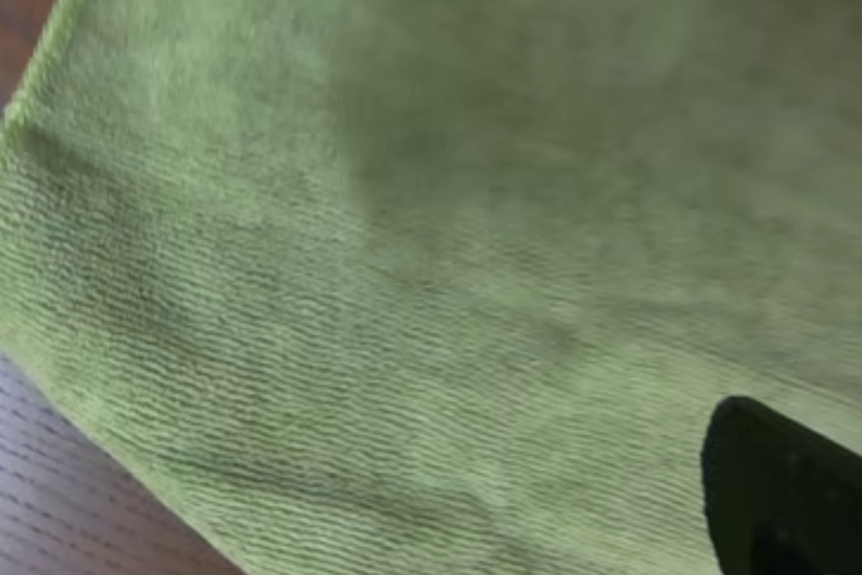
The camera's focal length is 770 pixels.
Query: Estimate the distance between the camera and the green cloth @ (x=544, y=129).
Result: 20.4 centimeters.
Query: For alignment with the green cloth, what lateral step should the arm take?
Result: 5.6 centimeters right.
